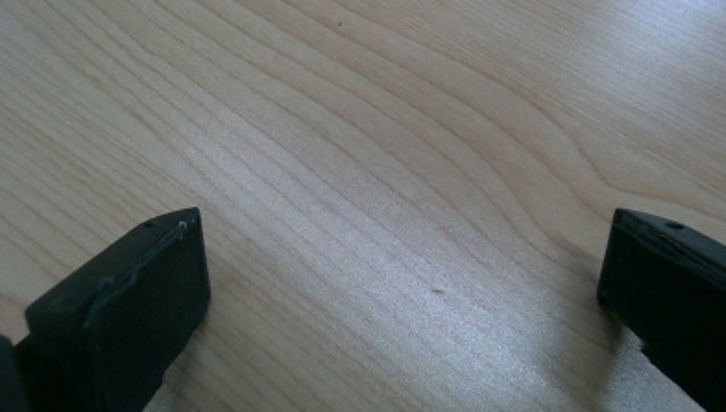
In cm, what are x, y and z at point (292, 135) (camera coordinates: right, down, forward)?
(-2.1, -2.1, 11.8)

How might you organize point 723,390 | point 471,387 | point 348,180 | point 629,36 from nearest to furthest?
point 723,390
point 471,387
point 348,180
point 629,36

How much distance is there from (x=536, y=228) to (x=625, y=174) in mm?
32

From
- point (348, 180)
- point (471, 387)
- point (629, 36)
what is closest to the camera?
point (471, 387)

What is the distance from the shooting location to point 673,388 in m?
0.09

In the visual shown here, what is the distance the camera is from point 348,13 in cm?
14.0

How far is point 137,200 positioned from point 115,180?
10 millimetres

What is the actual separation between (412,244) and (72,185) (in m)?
0.10

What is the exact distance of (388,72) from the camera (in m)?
0.13

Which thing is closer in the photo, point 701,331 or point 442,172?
point 701,331

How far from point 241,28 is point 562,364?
13.9cm

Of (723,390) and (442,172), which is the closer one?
(723,390)

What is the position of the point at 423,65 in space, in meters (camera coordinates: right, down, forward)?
(0.020, -0.045, 0.129)

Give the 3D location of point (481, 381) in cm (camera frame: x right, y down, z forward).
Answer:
(2.6, 3.9, 8.9)

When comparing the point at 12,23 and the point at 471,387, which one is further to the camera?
the point at 12,23

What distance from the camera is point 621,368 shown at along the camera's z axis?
90 mm

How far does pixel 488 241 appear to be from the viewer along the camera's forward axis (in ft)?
0.34

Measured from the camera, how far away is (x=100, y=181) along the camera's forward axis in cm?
11.2

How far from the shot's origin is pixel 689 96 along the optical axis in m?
0.12

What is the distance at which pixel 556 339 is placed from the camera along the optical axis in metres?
0.09

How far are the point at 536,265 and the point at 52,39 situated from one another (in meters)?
0.17

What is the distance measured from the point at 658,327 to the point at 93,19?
7.32 inches

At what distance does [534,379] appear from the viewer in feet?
0.29
